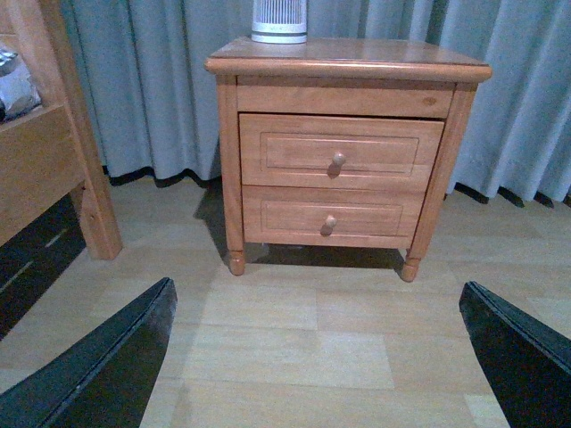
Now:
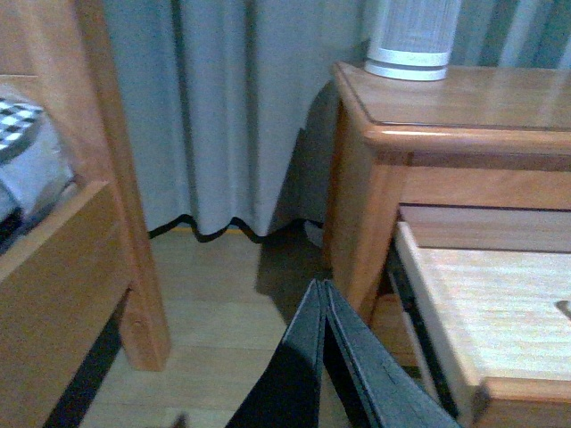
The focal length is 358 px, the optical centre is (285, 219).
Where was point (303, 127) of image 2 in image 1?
hidden
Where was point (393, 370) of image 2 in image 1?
on the gripper
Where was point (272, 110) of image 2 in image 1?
hidden
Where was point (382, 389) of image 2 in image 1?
on the gripper
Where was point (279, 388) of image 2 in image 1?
on the gripper
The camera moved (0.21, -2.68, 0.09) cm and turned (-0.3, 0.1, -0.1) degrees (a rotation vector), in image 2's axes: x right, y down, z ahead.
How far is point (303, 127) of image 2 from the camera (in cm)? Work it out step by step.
In image 1: hidden, so can't triangulate
Depth ≈ 85.9 cm
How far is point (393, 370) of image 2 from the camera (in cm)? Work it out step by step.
In image 1: it moves with the camera, so can't triangulate
Depth ≈ 6.8 cm
